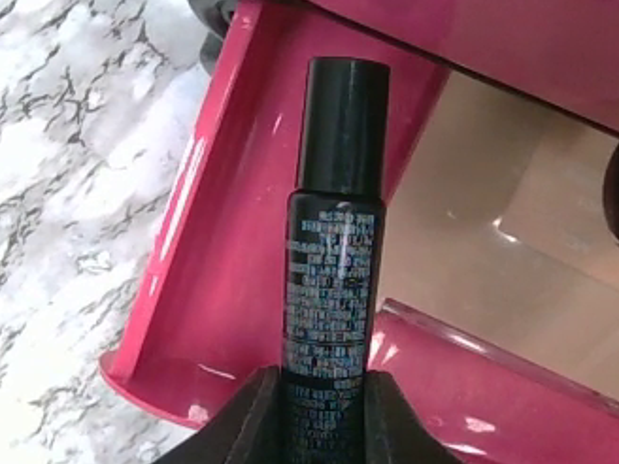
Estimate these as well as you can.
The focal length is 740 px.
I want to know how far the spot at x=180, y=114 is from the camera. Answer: Looks like 26.5 centimeters.
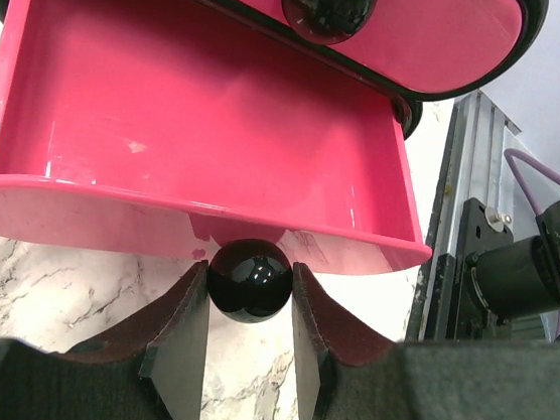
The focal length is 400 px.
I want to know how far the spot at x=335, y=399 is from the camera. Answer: Looks like 5.2 centimeters.
